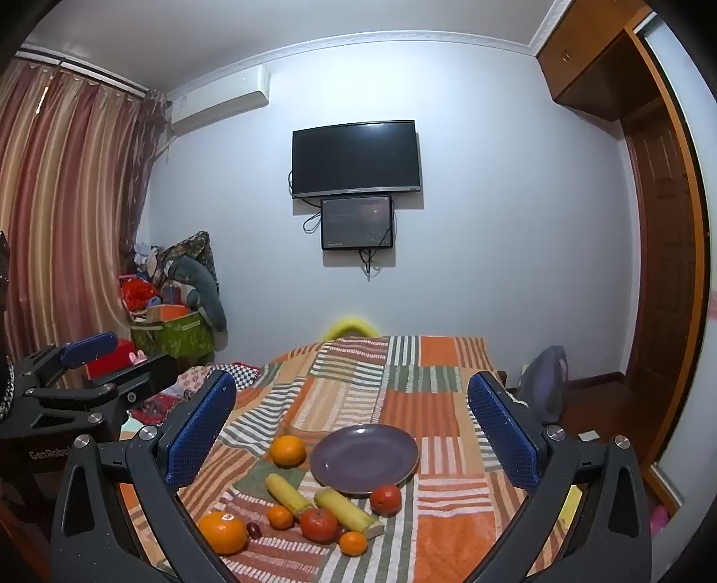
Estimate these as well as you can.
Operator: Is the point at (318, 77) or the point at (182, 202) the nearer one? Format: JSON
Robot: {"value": "point at (318, 77)"}
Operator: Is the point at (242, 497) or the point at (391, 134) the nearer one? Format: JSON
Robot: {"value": "point at (242, 497)"}
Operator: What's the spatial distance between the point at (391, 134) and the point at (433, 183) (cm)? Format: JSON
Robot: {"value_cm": 37}
